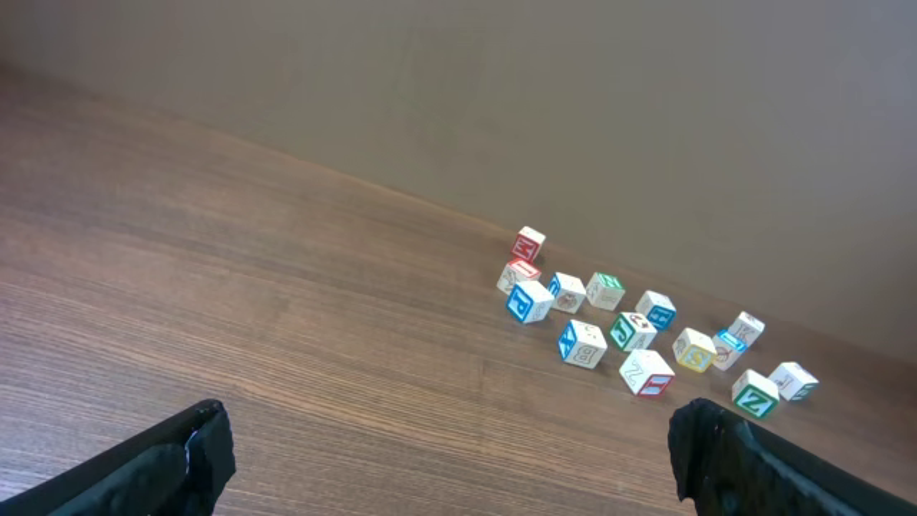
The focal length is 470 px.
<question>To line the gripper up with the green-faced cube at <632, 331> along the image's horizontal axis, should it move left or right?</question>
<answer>right</answer>
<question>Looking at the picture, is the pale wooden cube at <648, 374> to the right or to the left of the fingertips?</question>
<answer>right</answer>
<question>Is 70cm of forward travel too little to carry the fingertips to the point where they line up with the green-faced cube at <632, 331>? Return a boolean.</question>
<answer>false</answer>
